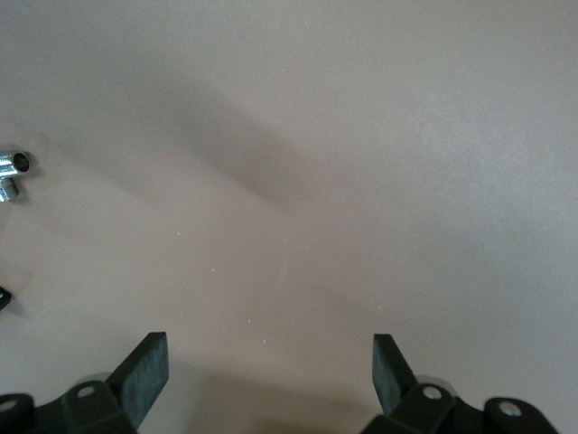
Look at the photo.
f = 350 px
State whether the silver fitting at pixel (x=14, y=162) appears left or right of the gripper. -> left
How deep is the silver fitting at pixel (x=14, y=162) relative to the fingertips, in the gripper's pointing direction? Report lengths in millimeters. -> 103mm
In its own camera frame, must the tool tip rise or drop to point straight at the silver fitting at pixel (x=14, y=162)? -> up
